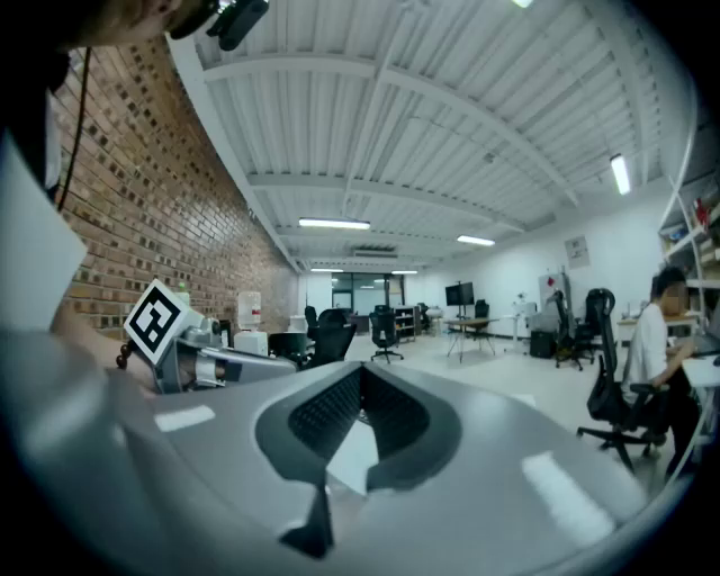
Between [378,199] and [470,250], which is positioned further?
[470,250]

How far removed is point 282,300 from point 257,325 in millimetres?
2513

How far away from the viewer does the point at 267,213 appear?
2.898 meters

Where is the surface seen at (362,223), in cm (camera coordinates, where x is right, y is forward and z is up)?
(0.0, 268.8, 95.1)

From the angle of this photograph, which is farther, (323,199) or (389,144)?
(323,199)

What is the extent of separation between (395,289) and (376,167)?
153.74 inches

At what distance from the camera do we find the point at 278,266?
356.1cm

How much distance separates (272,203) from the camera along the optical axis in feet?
8.514

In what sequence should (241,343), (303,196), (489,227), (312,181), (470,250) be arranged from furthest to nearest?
(470,250) → (489,227) → (303,196) → (312,181) → (241,343)

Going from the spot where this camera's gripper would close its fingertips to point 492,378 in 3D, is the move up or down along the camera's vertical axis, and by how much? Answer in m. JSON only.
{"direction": "down", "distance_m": 1.300}

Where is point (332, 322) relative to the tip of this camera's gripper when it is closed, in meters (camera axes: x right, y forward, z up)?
(-0.230, 1.185, -0.265)

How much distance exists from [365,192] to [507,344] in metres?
4.288

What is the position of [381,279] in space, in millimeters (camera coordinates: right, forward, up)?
(607, 5355, 63)

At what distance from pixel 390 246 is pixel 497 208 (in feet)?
9.591

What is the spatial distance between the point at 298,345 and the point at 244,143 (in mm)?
3238

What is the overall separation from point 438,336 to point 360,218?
4.139 meters

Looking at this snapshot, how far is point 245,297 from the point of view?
1.610m

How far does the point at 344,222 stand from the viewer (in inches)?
102.79

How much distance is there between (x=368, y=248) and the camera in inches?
196.96

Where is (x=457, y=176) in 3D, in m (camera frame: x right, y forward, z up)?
(1.353, 2.023, 1.512)

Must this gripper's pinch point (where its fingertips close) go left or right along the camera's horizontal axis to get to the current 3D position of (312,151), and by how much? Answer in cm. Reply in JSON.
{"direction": "left", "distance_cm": 58.7}

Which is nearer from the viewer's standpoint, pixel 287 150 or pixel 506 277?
pixel 287 150

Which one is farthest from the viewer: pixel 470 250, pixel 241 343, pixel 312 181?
pixel 470 250

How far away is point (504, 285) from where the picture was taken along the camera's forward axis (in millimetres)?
3669

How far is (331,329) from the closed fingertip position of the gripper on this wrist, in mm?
1176

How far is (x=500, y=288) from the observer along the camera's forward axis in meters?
3.791

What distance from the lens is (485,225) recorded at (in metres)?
3.399
